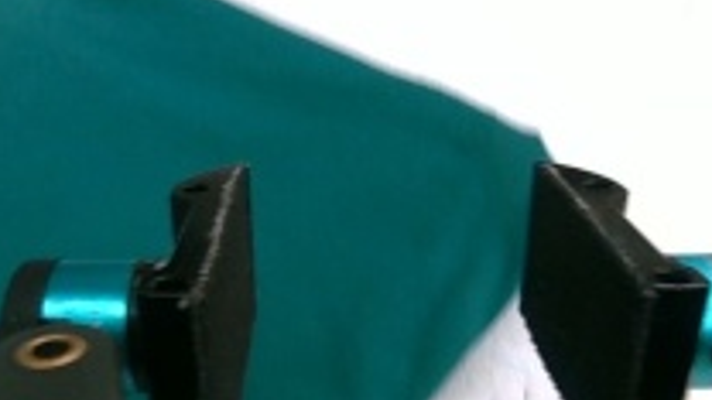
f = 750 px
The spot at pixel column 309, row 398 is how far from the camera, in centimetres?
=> 16.7 cm
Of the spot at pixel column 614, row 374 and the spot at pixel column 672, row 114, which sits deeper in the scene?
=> the spot at pixel column 672, row 114
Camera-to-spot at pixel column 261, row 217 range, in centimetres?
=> 19.8 cm
